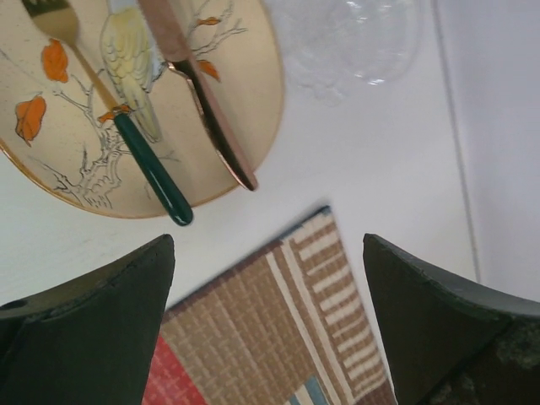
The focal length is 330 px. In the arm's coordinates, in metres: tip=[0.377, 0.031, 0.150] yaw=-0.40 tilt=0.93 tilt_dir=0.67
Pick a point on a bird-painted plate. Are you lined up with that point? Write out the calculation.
Bird-painted plate: pixel (59, 135)
Where the gripper would land if it went straight down: (195, 219)
Offset right in the image ≈ -0.078 m
Offset up in the image ≈ 0.057 m
Image right, in the arm's axes = (cos(yaw), sin(yaw)) = (cos(-0.40), sin(-0.40)) = (0.921, -0.389)
Image up, in the arm's axes = (-sin(yaw), cos(yaw)) = (0.389, 0.921)
Move = offset right × image right + offset up × image up = -0.078 × (0.921, -0.389) + 0.057 × (0.389, 0.921) = (-0.050, 0.083) m
Target = tip + move = (0.377, 0.031) + (-0.050, 0.083) = (0.327, 0.114) m
Distance to move = √((-0.050)² + 0.083²) = 0.097 m
Lined up (within 0.02 m)? 0.097 ≥ 0.02, so no
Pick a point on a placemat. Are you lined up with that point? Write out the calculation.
Placemat: pixel (276, 332)
Where the gripper would land if it went straight down: (195, 219)
Offset right in the image ≈ 0.091 m
Offset up in the image ≈ -0.125 m
Image right, in the arm's axes = (cos(yaw), sin(yaw)) = (cos(-0.40), sin(-0.40)) = (0.921, -0.389)
Image up, in the arm's axes = (-sin(yaw), cos(yaw)) = (0.389, 0.921)
Move = offset right × image right + offset up × image up = 0.091 × (0.921, -0.389) + (-0.125) × (0.389, 0.921) = (0.035, -0.151) m
Target = tip + move = (0.377, 0.031) + (0.035, -0.151) = (0.412, -0.120) m
Distance to move = √(0.035² + (-0.151)²) = 0.155 m
Lined up (within 0.02 m)? 0.155 ≥ 0.02, so no
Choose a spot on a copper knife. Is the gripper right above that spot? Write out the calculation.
Copper knife: pixel (165, 29)
Where the gripper would land if it went straight down: (195, 219)
Offset right in the image ≈ -0.015 m
Offset up in the image ≈ 0.126 m
Image right, in the arm's axes = (cos(yaw), sin(yaw)) = (cos(-0.40), sin(-0.40)) = (0.921, -0.389)
Image up, in the arm's axes = (-sin(yaw), cos(yaw)) = (0.389, 0.921)
Move = offset right × image right + offset up × image up = -0.015 × (0.921, -0.389) + 0.126 × (0.389, 0.921) = (0.035, 0.122) m
Target = tip + move = (0.377, 0.031) + (0.035, 0.122) = (0.412, 0.153) m
Distance to move = √(0.035² + 0.122²) = 0.127 m
Lined up (within 0.02 m)? 0.127 ≥ 0.02, so no
